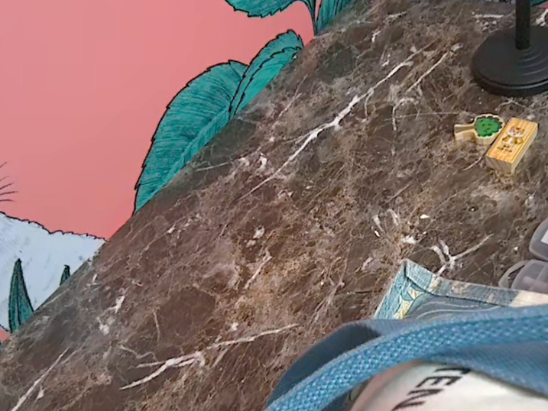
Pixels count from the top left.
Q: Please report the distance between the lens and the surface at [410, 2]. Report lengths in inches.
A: 31.1 inches
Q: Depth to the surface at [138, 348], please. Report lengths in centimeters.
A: 52.3 centimeters
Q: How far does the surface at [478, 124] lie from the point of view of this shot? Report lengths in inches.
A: 22.2 inches
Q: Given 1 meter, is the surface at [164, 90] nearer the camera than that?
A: Yep
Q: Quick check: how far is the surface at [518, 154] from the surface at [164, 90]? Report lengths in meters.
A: 0.411 meters
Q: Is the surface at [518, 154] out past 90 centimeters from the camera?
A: Nope
